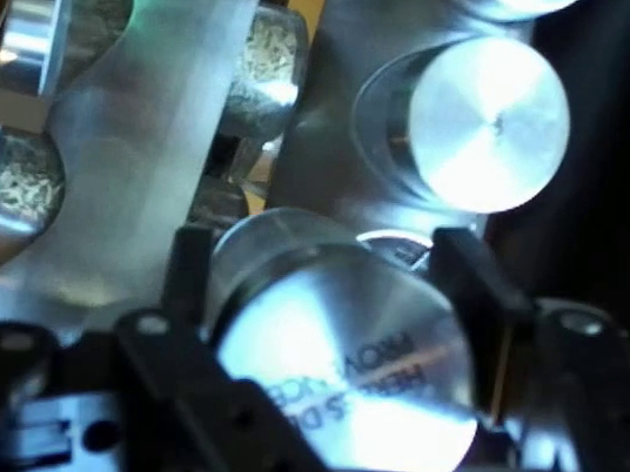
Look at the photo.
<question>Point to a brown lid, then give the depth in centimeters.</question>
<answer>No brown lid visible</answer>
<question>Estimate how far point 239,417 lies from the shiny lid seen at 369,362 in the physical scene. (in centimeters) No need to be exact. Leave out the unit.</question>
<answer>5</answer>
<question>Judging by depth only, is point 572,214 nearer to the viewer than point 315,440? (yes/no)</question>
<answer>No</answer>
